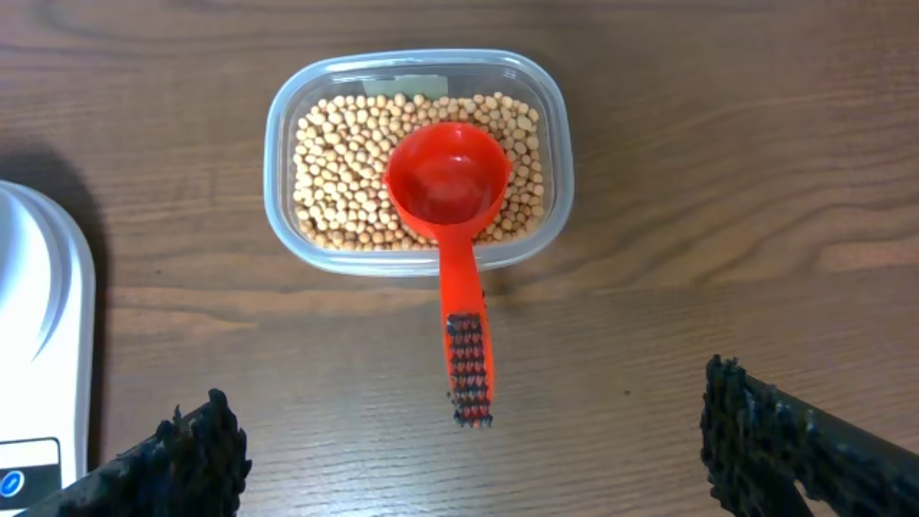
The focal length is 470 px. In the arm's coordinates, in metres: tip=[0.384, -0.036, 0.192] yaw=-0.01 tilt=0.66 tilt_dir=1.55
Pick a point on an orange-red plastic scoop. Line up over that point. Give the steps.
Orange-red plastic scoop: at (448, 171)
Where the gripper would land: (452, 392)
Gap right in the image ≈ -0.003 m
Gap up in the image ≈ 0.122 m
Image right, in the arm's axes = (cos(yaw), sin(yaw)) = (cos(-0.01), sin(-0.01)) = (1.000, -0.010)
Image up, in the arm's axes = (-sin(yaw), cos(yaw)) = (0.010, 1.000)
Move = gap right × image right + gap up × image up = -0.003 × (1.000, -0.010) + 0.122 × (0.010, 1.000) = (-0.002, 0.122) m
New position = tip + move = (0.384, -0.036) + (-0.002, 0.122) = (0.382, 0.086) m
Length of the move = √((-0.002)² + 0.122²) = 0.122 m
Lined up to begin with (within 0.02 m)? 0.122 ≥ 0.02, so no
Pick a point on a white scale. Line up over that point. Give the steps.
White scale: at (46, 259)
Where the gripper would land: (452, 392)
Gap right in the image ≈ -0.239 m
Gap up in the image ≈ 0.070 m
Image right, in the arm's axes = (cos(yaw), sin(yaw)) = (cos(-0.01), sin(-0.01)) = (1.000, -0.010)
Image up, in the arm's axes = (-sin(yaw), cos(yaw)) = (0.010, 1.000)
Move = gap right × image right + gap up × image up = -0.239 × (1.000, -0.010) + 0.070 × (0.010, 1.000) = (-0.238, 0.072) m
New position = tip + move = (0.384, -0.036) + (-0.238, 0.072) = (0.146, 0.036) m
Length of the move = √((-0.238)² + 0.072²) = 0.249 m
Lined up to begin with (within 0.02 m)? 0.249 ≥ 0.02, so no
